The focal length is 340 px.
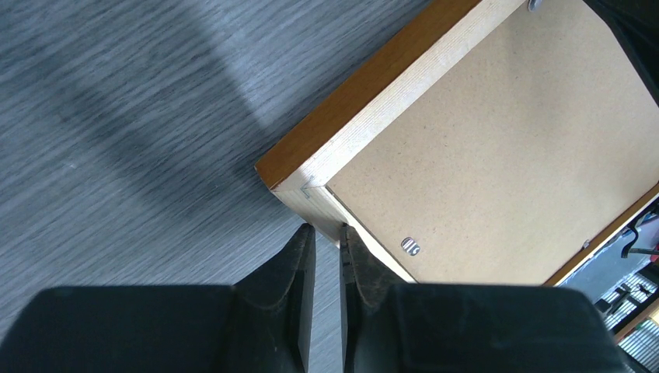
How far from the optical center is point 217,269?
0.499 ft

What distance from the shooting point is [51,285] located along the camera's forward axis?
0.385ft

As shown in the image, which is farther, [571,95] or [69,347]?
[571,95]

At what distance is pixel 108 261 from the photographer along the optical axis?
0.404 ft

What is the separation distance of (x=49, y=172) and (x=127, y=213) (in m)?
0.026

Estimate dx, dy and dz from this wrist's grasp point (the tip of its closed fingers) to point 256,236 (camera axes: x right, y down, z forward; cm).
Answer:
(-3.0, 0.4, 0.3)

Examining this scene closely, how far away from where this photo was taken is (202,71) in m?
0.103

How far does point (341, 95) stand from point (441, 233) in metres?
0.127

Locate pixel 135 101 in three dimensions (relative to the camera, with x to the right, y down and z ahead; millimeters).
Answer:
(-57, -26, 99)

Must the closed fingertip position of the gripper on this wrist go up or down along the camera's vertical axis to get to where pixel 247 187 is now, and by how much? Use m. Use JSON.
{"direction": "up", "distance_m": 0.018}

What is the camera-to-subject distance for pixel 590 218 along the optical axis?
368 millimetres

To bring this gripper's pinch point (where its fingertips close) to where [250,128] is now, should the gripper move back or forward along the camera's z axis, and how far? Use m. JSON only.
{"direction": "back", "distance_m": 0.027}

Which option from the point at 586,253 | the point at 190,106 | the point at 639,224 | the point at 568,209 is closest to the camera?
the point at 190,106

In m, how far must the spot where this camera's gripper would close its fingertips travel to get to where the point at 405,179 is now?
0.049

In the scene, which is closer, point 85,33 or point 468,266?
point 85,33

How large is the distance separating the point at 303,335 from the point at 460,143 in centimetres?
12.7

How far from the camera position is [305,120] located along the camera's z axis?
0.421ft

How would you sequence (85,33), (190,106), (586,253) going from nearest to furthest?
(85,33), (190,106), (586,253)

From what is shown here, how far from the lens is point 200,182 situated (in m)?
0.124

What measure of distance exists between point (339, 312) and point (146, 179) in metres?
0.161

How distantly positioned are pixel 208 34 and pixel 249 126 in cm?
3.3

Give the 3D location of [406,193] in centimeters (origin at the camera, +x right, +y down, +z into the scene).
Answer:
(3.9, 0.3, 17.3)

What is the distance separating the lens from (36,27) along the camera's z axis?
0.080 m

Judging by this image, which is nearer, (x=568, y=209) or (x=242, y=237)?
(x=242, y=237)

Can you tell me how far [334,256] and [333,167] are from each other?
0.080 meters

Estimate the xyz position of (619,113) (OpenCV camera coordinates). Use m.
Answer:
(0.219, -0.056, 0.250)

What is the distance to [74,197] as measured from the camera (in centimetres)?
10.5
